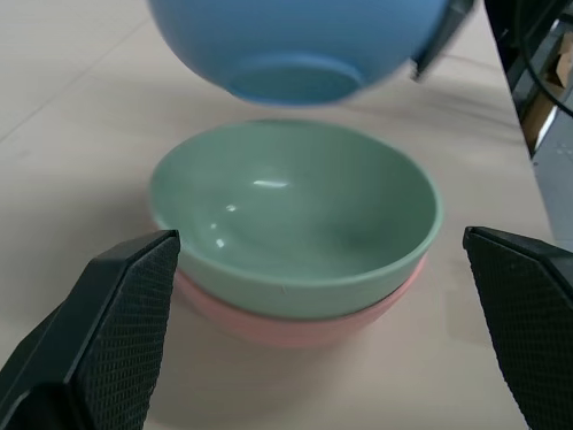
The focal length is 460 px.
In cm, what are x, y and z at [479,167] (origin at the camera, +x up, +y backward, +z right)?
(3.7, -35.1, 14.9)

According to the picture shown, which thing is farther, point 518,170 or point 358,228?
point 518,170

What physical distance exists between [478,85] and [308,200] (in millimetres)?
276

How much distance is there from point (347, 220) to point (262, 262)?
0.053 metres

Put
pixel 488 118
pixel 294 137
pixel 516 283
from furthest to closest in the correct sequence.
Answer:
pixel 488 118 > pixel 294 137 > pixel 516 283

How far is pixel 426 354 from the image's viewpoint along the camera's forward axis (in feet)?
0.739

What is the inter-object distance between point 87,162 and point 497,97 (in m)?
0.370

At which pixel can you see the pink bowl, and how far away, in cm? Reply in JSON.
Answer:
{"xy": [293, 323], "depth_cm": 18.1}

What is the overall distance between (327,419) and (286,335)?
0.045 metres

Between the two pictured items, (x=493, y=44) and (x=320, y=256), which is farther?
(x=493, y=44)

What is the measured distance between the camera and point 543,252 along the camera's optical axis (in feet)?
0.258

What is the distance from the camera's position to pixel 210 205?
0.252 metres

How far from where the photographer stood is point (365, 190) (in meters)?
0.254

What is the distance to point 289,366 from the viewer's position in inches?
8.44

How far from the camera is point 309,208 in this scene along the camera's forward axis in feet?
0.881

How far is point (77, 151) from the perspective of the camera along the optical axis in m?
0.318

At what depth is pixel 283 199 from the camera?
27.6 cm

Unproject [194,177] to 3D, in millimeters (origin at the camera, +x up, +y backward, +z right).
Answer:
(20, -244, -50)

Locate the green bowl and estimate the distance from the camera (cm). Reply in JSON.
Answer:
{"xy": [299, 215], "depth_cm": 27.0}
